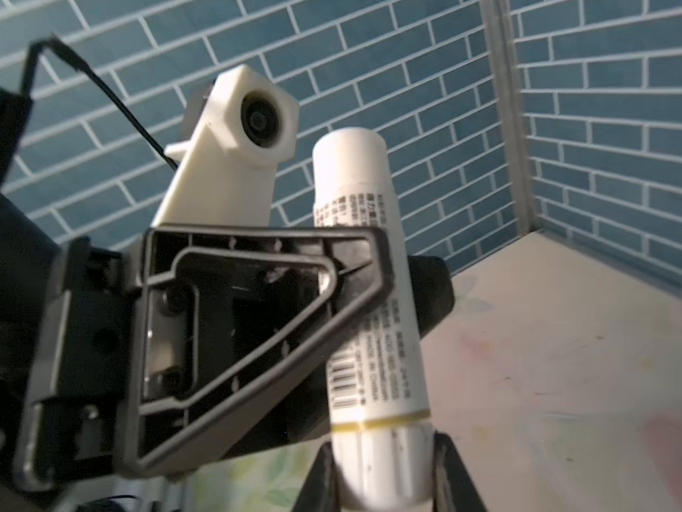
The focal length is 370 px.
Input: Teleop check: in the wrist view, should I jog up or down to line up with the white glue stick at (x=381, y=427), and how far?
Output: 15 millimetres up
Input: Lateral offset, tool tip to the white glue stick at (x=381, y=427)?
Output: 1 millimetre to the right
